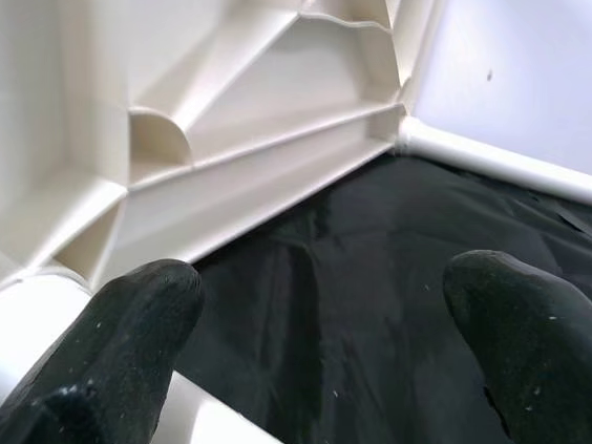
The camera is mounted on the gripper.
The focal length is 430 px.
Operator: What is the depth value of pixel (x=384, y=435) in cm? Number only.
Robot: 16.2
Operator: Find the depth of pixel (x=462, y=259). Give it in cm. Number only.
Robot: 9.3
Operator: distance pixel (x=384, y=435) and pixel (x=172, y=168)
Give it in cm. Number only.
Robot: 14.0
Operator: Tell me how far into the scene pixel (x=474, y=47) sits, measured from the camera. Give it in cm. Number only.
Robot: 56.2
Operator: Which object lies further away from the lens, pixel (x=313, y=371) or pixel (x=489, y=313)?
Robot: pixel (x=313, y=371)
